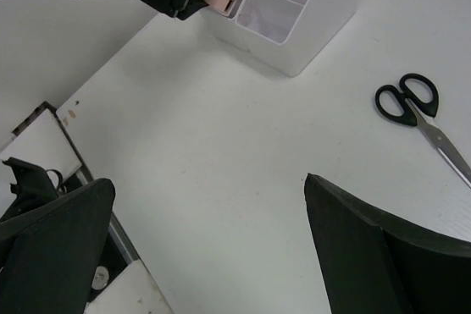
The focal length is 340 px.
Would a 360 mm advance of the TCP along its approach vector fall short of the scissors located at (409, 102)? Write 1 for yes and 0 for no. 0
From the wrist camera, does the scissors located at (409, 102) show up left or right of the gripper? right
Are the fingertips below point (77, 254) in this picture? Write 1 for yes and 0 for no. 0
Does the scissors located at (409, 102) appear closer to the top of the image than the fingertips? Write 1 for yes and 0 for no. 1
